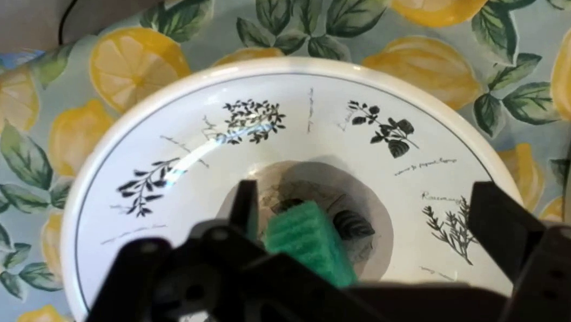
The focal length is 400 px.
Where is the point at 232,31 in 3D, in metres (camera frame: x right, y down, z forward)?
(-0.039, -0.095, 0.287)

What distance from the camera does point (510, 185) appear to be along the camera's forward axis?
0.242 meters

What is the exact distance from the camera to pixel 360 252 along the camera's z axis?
336mm

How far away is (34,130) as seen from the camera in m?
0.328

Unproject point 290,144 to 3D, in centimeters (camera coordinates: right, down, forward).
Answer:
(0.4, -1.3, 30.2)

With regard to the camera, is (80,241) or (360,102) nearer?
(360,102)

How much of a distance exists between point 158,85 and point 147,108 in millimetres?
73

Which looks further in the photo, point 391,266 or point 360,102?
point 391,266

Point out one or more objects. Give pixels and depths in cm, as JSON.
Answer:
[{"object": "green ridged sponge", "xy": [308, 241], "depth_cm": 27.1}]

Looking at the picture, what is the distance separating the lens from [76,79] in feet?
1.008

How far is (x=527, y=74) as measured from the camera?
0.283 metres

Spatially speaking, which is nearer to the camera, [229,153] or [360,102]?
[360,102]

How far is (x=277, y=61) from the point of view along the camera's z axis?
221mm

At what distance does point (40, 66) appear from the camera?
1.002 feet

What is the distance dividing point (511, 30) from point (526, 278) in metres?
0.241

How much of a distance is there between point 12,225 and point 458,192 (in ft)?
1.247

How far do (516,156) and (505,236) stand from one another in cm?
20.4

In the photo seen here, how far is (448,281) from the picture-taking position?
1.034 feet
